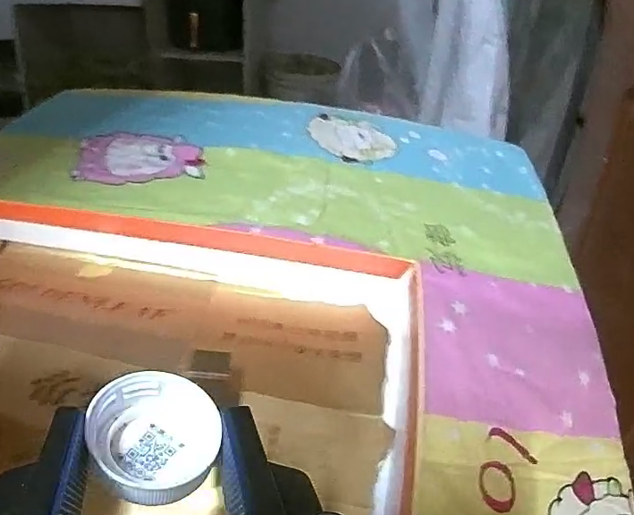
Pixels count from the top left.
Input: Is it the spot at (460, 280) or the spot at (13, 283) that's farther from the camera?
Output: spot at (460, 280)
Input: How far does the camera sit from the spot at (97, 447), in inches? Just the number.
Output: 4.1
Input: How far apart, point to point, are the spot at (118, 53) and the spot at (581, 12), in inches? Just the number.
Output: 59.0
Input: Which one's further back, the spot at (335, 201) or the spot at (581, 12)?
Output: spot at (581, 12)
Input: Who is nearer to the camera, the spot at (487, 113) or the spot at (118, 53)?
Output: spot at (487, 113)
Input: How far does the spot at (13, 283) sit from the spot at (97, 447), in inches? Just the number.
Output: 9.1
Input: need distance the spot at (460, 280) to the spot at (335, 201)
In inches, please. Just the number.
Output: 4.5
